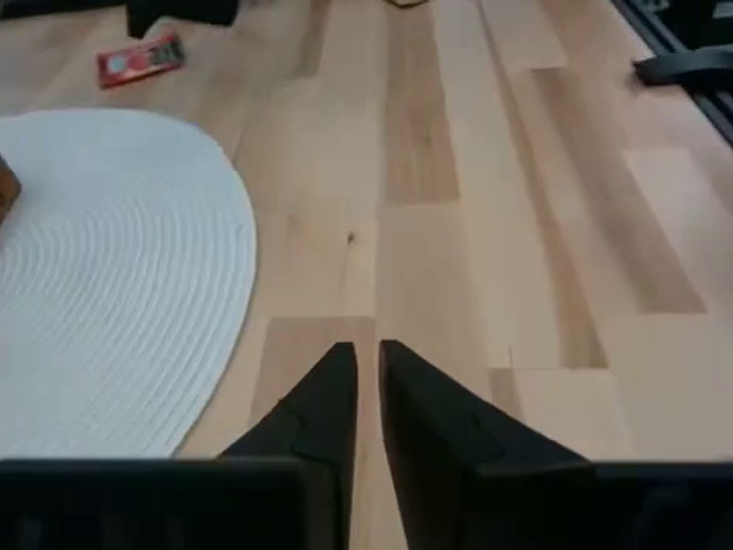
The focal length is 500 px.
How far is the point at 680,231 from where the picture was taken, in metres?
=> It's 0.248 meters away.
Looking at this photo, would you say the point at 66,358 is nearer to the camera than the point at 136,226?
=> Yes.
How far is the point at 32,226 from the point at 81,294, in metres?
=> My estimate is 0.075 meters.
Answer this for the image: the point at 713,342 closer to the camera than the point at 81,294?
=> Yes.
